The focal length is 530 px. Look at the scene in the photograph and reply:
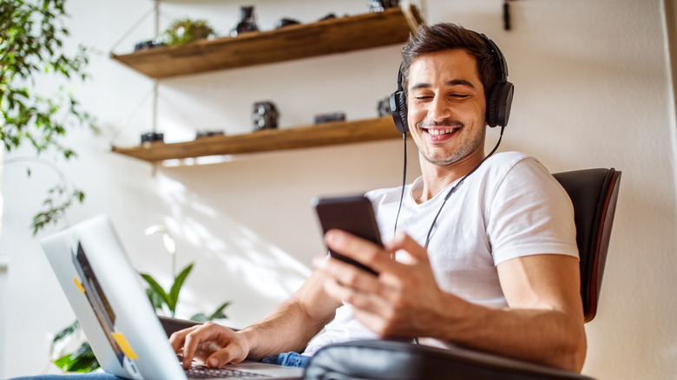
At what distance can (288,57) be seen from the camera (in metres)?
2.53

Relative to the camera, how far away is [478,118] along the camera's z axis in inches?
47.9

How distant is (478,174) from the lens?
103 centimetres

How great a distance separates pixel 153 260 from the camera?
2.65 meters

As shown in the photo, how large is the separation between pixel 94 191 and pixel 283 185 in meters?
1.05

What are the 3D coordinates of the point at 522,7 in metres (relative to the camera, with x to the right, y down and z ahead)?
(0.72, -0.72, 2.08)

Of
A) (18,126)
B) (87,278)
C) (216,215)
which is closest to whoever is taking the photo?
(87,278)

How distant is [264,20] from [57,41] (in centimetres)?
96

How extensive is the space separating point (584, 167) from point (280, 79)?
1.42 metres

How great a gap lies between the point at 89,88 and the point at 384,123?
1.73 m

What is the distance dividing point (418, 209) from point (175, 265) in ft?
5.83

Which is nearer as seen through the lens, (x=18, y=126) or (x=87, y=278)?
(x=87, y=278)

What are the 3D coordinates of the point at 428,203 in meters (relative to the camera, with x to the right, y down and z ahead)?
(0.19, 0.03, 1.14)

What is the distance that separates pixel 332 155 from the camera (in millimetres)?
2465

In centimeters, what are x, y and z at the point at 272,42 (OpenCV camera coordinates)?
(-29, -65, 236)

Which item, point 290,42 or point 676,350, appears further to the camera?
point 290,42

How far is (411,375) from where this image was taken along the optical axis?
519 millimetres

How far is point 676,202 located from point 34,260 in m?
2.96

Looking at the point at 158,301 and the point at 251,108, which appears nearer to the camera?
the point at 158,301

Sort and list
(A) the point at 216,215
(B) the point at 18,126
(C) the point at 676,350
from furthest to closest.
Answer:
(A) the point at 216,215, (B) the point at 18,126, (C) the point at 676,350

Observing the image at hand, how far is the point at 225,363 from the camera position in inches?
39.6

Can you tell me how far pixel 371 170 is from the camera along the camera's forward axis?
94.6 inches

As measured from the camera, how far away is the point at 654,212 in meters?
1.90
